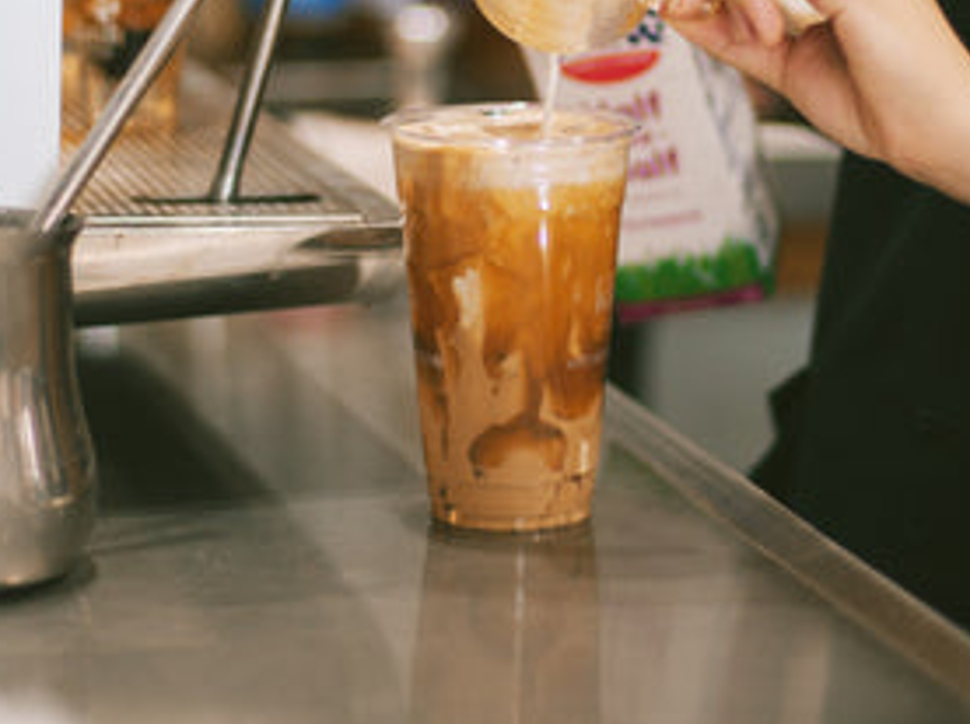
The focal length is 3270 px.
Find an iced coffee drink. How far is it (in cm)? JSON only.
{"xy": [509, 302], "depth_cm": 117.8}
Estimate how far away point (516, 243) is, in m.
1.172
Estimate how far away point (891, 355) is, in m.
1.390
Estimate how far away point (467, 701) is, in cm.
106.2
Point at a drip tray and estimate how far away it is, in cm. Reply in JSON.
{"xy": [225, 239], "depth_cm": 125.1}
